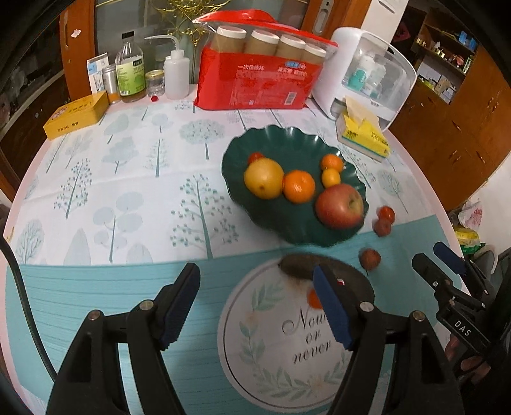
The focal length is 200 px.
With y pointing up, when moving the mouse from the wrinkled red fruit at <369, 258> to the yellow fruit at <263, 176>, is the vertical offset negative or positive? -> positive
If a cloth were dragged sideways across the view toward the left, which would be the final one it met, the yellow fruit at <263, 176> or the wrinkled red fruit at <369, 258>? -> the yellow fruit
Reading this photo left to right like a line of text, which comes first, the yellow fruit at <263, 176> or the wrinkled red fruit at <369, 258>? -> the yellow fruit
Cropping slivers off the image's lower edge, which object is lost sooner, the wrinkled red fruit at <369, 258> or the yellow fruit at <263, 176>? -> the wrinkled red fruit
